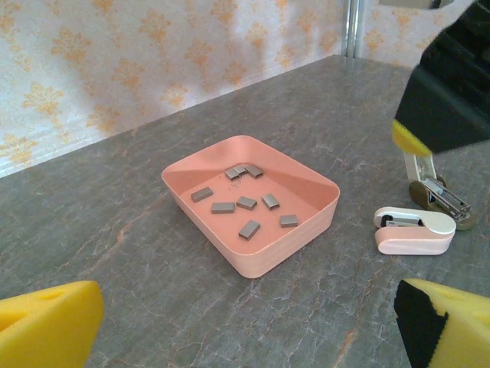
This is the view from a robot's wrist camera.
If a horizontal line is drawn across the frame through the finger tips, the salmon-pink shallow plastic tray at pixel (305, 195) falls above it.
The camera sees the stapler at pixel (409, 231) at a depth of 270 mm.
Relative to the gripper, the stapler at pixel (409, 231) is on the right.
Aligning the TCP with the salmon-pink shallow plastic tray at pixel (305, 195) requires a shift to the right.
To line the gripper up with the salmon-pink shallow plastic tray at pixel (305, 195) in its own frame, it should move 68 mm right and 89 mm down.
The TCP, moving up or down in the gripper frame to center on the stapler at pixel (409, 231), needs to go 84 mm down.
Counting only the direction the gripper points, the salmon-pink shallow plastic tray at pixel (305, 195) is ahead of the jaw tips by 238 mm.
